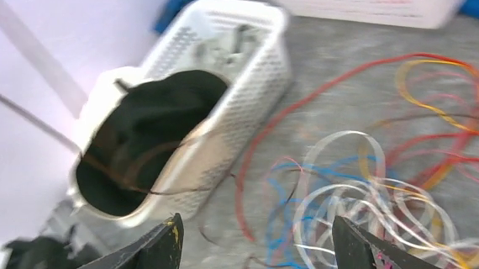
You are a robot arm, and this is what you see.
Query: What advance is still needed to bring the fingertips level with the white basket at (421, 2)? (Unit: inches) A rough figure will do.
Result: around 11 inches
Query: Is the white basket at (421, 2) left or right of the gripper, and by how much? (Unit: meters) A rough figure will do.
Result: 0.17 meters right
